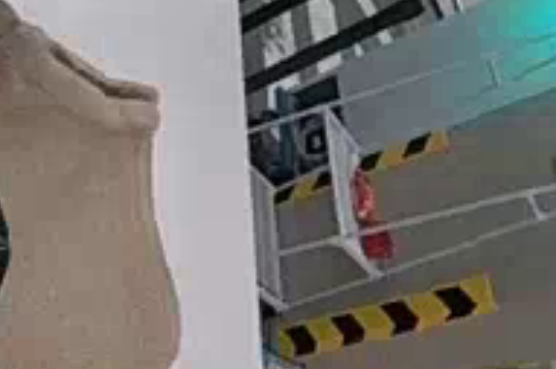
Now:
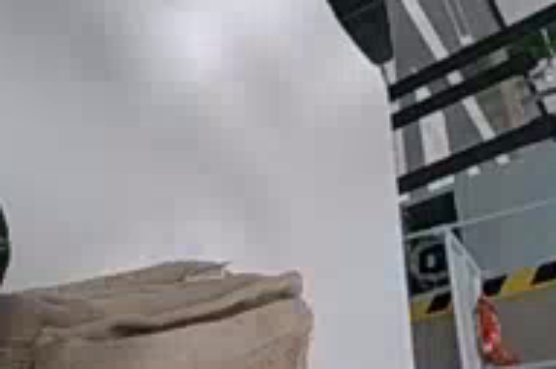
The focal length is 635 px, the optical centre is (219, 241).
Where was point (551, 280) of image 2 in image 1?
[420, 152]
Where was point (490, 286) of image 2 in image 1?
[367, 161]
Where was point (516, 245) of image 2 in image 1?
[390, 121]
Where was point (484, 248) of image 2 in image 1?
[361, 125]
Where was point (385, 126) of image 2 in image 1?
out of view
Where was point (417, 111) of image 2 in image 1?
out of view
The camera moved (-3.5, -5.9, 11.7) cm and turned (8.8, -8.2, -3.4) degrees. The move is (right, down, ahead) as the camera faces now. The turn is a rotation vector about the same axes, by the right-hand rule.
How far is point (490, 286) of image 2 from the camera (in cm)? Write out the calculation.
Match in image 1: (367, 161)
Lens distortion: small
Without the rotation = (367, 161) rotated by (-8.8, 8.2, 3.4) degrees = (467, 270)
Shift in x = 467 - 490 = -23 px
Pixels from centre = 467 - 219 = 248 px
Depth = (focal length * move right - pixels from centre * move ahead) / shift = (635 * (-3.5) - 248 * 11.7) / (-23) = (-2222.5 - 2901.6) / (-23) = -5124.1 / (-23) = 222.8 cm
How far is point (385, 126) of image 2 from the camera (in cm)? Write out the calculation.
Match in image 1: out of view, so can't triangulate
Estimated depth ≈ 67.7 cm
